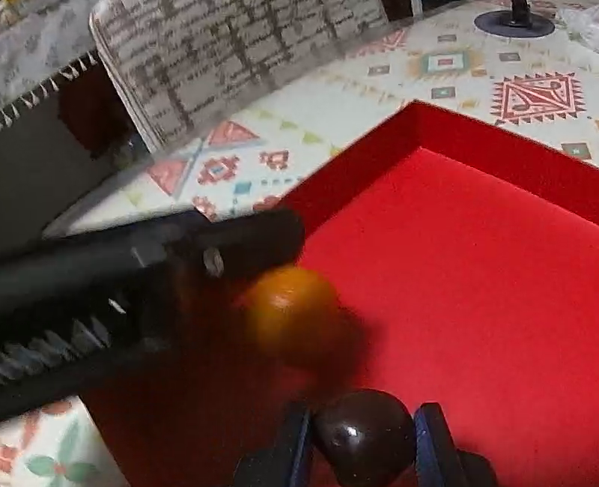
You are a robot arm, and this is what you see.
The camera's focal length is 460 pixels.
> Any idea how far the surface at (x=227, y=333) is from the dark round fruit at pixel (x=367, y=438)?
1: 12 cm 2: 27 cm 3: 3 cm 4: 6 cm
1
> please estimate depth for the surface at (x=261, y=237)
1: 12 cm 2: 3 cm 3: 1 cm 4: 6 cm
1
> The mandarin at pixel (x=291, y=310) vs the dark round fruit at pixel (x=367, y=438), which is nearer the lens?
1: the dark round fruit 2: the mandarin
1
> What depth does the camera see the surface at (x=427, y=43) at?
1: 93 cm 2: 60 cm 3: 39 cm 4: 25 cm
3
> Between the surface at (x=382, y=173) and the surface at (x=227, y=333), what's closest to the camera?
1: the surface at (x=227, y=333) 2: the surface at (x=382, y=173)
1
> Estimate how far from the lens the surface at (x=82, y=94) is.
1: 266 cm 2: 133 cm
2
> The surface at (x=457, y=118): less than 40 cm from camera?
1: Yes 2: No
1
